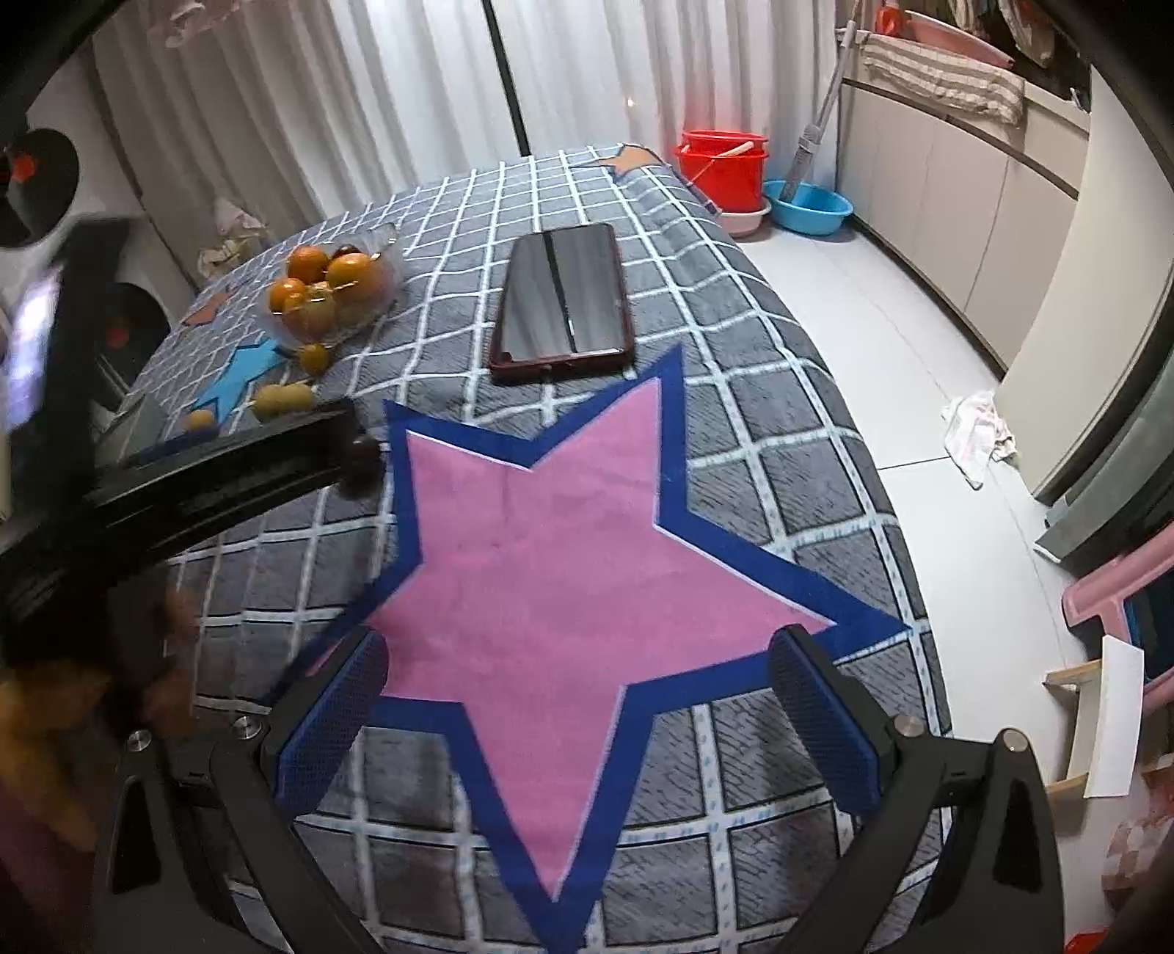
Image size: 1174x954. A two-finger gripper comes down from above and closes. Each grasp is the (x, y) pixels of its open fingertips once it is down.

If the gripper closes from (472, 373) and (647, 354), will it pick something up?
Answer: No

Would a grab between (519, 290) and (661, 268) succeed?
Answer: No

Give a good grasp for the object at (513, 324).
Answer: [[493, 298], [636, 277]]

